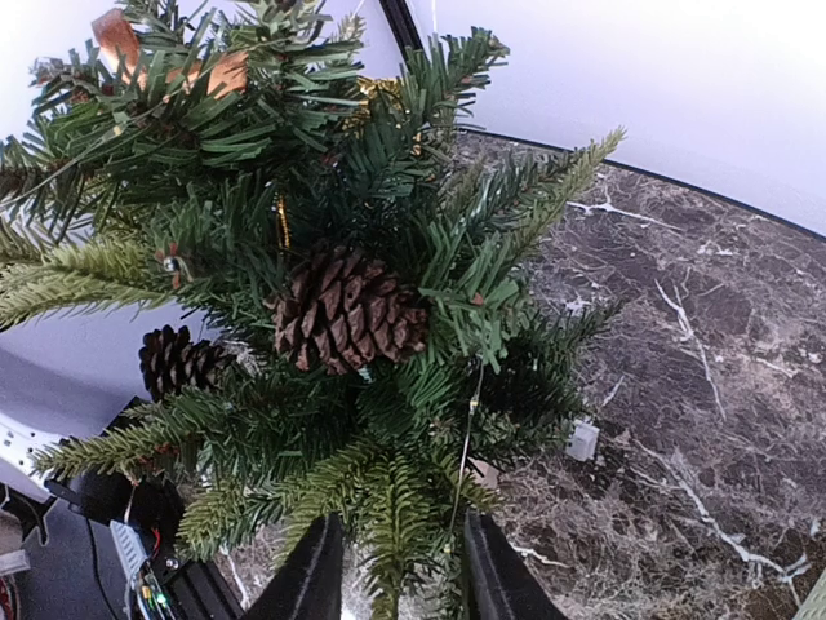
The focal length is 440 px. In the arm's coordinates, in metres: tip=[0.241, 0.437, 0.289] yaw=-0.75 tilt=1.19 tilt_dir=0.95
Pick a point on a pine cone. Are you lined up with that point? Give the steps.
Pine cone: pixel (349, 313)
Spot straight below the gripper: (515, 596)
Gap right in the picture ≈ -0.007 m
Gap up in the picture ≈ 0.052 m
Picture right, in the arm's axes = (cos(yaw), sin(yaw)) = (cos(-0.75), sin(-0.75)) = (0.732, -0.682)
Picture up, in the arm's axes = (-sin(yaw), cos(yaw)) = (0.682, 0.732)
Move = gap right × picture right + gap up × picture up = -0.007 × (0.732, -0.682) + 0.052 × (0.682, 0.732) = (0.030, 0.043) m
Goal = tip + move = (0.241, 0.437) + (0.030, 0.043) = (0.271, 0.480) m
Distance to move = √(0.030² + 0.043²) = 0.052 m
Lined up (within 0.02 m)? 0.052 ≥ 0.02, so no
